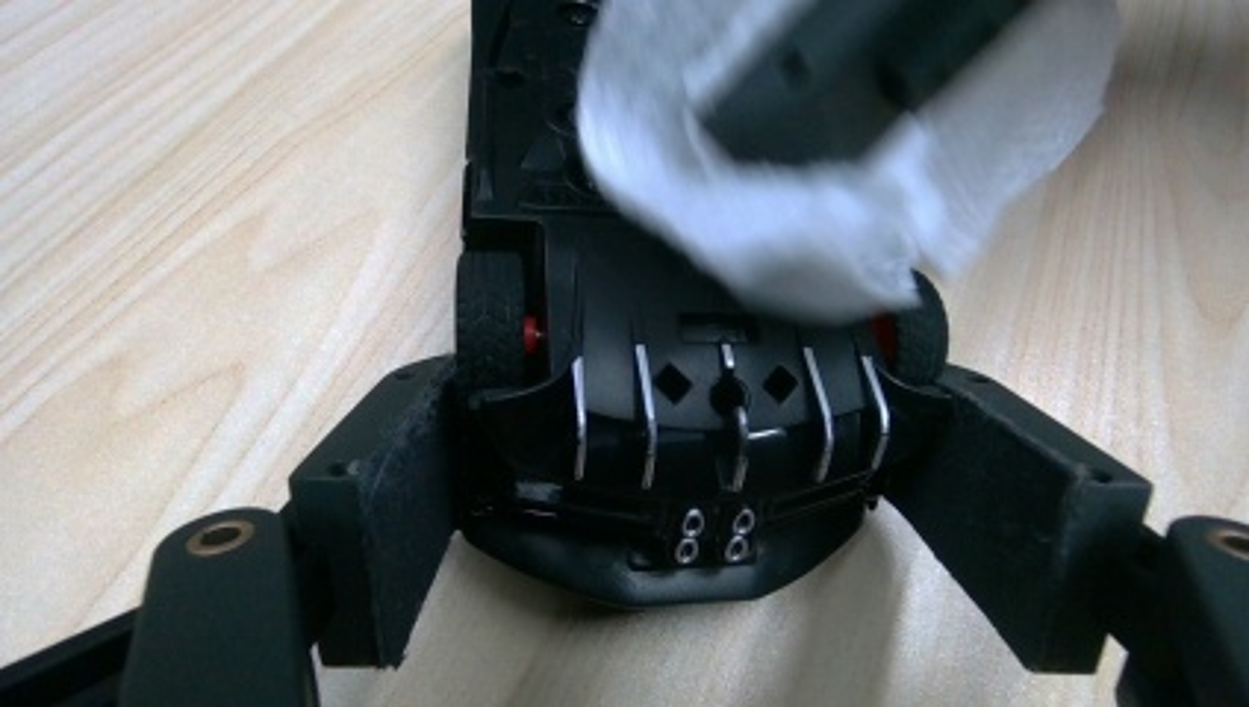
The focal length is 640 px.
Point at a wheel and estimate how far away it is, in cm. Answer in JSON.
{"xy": [493, 269], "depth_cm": 7.9}
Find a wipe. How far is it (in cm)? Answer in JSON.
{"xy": [814, 237], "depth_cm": 7.5}
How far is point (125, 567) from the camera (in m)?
0.104
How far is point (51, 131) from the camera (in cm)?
14.9
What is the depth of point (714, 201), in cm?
7.9
